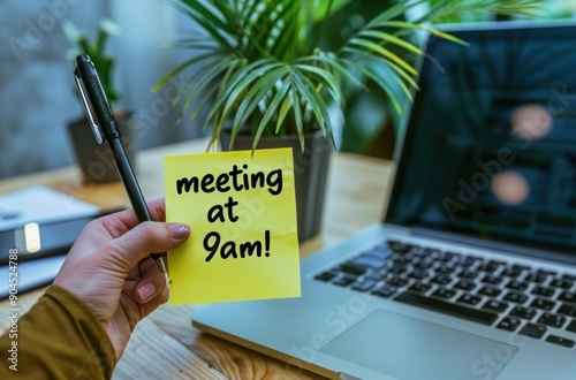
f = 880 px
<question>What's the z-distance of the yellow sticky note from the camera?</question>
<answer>Approximately 20.5 inches.</answer>
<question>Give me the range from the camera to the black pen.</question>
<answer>That's 20.3 inches.</answer>
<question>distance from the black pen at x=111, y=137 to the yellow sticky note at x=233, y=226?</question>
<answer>I get 3.5 inches.</answer>
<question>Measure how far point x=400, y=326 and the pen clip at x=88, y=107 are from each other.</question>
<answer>approx 9.7 inches</answer>
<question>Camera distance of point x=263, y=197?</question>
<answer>Roughly 20.6 inches from the viewpoint.</answer>
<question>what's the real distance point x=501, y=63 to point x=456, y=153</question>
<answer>Close to 3.3 inches.</answer>
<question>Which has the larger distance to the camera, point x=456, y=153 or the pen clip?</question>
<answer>Point x=456, y=153.</answer>
